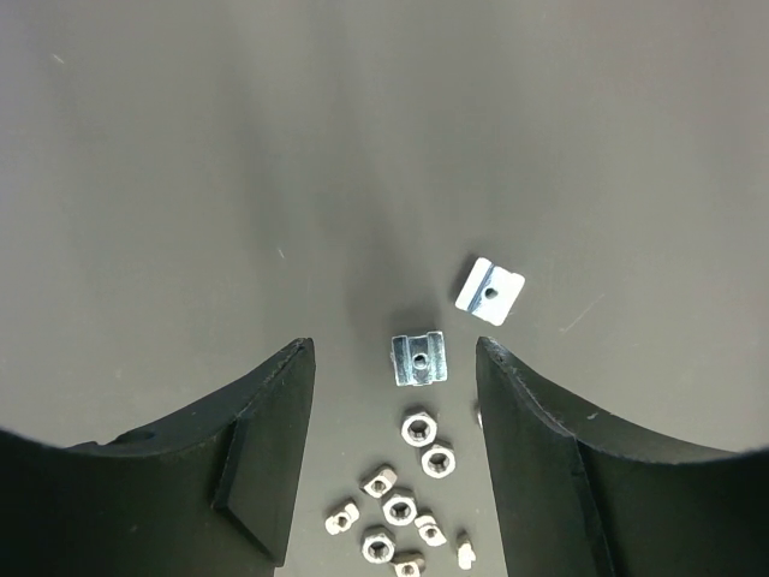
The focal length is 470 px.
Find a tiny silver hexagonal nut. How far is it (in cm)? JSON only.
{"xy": [377, 546], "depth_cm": 19.7}
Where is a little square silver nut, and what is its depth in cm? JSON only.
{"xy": [417, 355], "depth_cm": 17.6}
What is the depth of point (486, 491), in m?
0.193
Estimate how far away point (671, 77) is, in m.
0.163
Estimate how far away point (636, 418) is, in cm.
18.8
